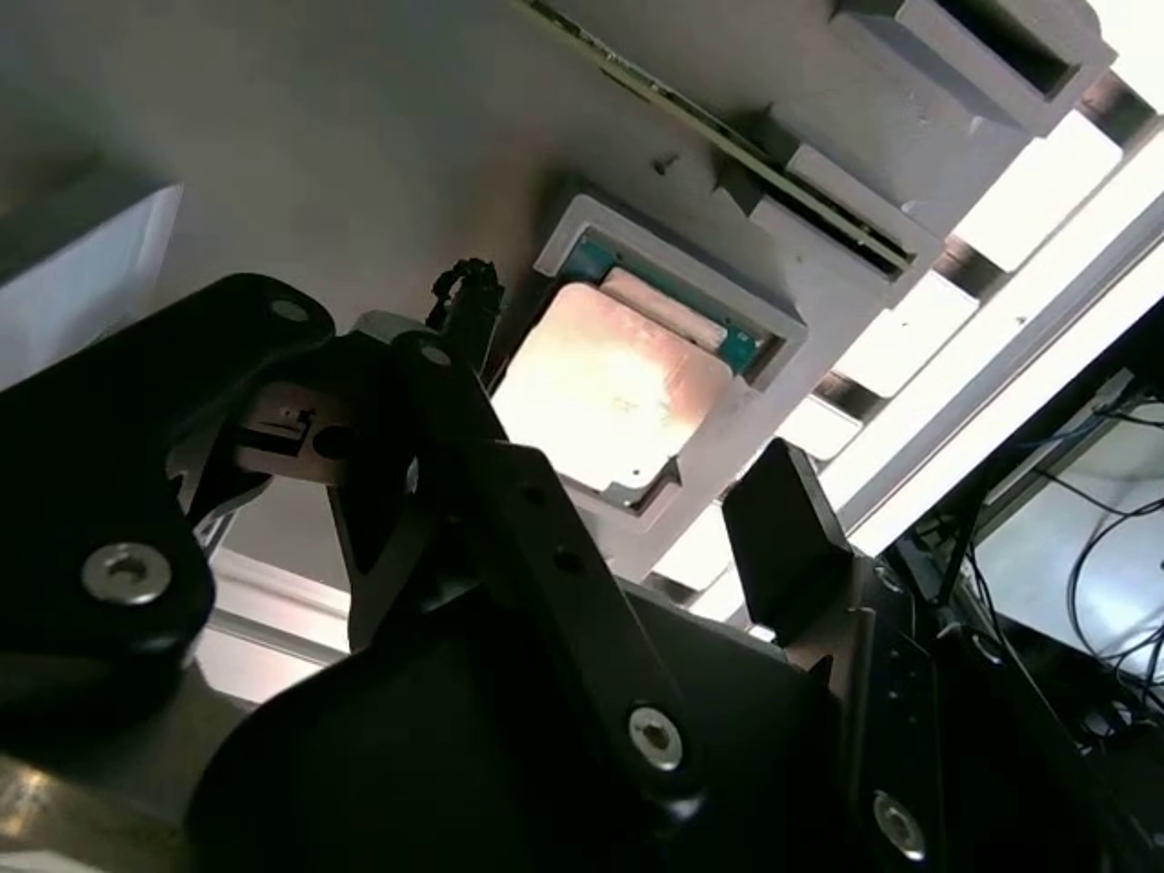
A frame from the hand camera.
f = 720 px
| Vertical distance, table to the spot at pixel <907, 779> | 0.108 m. |
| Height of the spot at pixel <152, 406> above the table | 0.080 m. |
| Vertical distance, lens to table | 0.145 m. |
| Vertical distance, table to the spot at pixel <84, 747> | 0.114 m. |
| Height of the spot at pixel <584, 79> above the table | 0.000 m. |
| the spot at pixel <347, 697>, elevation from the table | 0.108 m. |
